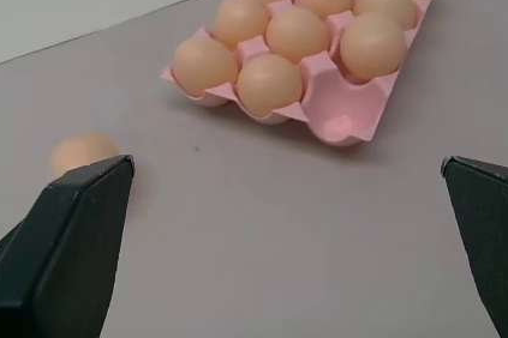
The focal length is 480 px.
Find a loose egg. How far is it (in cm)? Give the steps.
Position in the image: (84, 154)
Endpoints: (49, 162), (112, 140)
Size in the image = √((112 − 49)² + (162 − 140)²) = 67 px
Real size ≈ 3.5 cm
Distance = focal length × real size ÷ size in the image = 480 × 3.5 ÷ 67 = 25.1 cm
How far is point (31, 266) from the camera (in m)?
0.062
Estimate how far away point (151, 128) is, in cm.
30.4
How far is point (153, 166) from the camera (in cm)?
28.2
